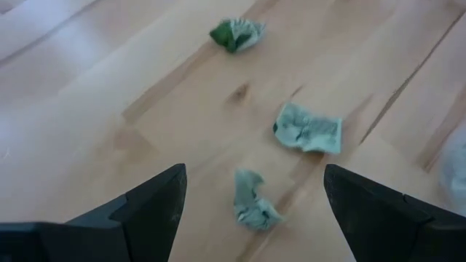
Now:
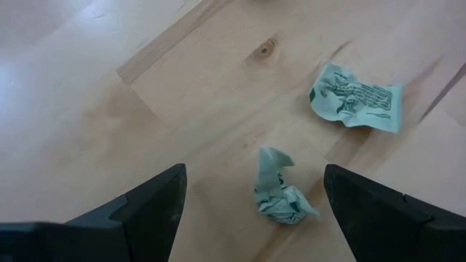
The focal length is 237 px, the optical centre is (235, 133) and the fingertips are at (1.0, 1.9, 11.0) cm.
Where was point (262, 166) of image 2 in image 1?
[239, 184]
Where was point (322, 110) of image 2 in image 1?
[285, 139]
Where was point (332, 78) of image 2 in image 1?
[291, 114]
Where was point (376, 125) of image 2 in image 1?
[326, 148]
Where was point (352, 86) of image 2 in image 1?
[306, 119]
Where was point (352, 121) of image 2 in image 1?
[307, 146]
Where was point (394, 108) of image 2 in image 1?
[338, 135]
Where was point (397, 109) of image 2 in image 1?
[340, 136]
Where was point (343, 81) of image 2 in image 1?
[300, 115]
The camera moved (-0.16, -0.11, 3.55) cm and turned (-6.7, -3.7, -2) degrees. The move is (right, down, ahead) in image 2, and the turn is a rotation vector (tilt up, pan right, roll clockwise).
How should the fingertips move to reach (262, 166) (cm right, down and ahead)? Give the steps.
Same point in image 1: (239, 184)
Lens distortion: small, but the parallax is too slight for a reliable depth
Estimated depth ≈ 11.8 cm
Right of the camera = (x - centre x) × depth / focal length = (262 - 235) × 11.8 / 237 = 1.3 cm
Down from the camera = (y - centre y) × depth / focal length = (166 - 133) × 11.8 / 237 = 1.6 cm
Offset = (right, down, depth) - fingertips = (1.3, 1.6, 11.8) - (1.0, 1.9, 11.0) = (0.3, -0.3, 0.8) cm
Is that point where the fingertips would close? maybe
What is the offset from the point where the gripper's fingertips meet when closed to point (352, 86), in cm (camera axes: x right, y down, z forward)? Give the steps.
Same point in image 1: (306, 119)
Lens distortion: small
Corrected for the turn = (306, 119) rotated by (6.7, 3.7, 2) degrees = (325, 93)
Parallax in x = 325 - 352 = -27 px
Pixels from centre = 325 - 235 = 90 px
Depth = (focal length × move right - pixels from centre × move ahead) / parallax = (237 × (-0.16) - 90 × 3.55) / (-27) = (-37.92 - 319.5) / (-27) = -357.42 / (-27) = 13.2 cm
Right of the camera = (x - centre x) × depth / focal length = (352 - 235) × 13.2 / 237 = 6.5 cm
Down from the camera = (y - centre y) × depth / focal length = (86 - 133) × 13.2 / 237 = -2.6 cm
Offset = (right, down, depth) - fingertips = (6.5, -2.6, 13.2) - (1.0, 1.9, 11.0) = (5.5, -4.5, 2.2) cm
Is that point where the fingertips would close? no
